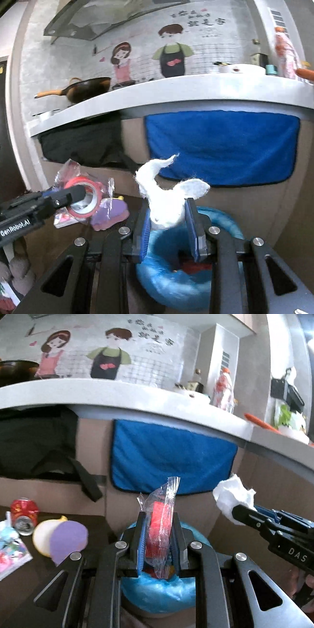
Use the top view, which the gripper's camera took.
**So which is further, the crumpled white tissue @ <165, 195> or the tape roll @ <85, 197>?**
tape roll

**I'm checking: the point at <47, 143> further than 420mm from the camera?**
Yes.

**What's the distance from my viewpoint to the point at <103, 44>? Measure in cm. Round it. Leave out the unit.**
92

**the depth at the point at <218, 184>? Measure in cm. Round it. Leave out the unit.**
32

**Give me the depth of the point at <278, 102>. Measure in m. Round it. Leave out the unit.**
0.20

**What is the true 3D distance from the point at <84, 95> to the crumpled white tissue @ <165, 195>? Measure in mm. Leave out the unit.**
858

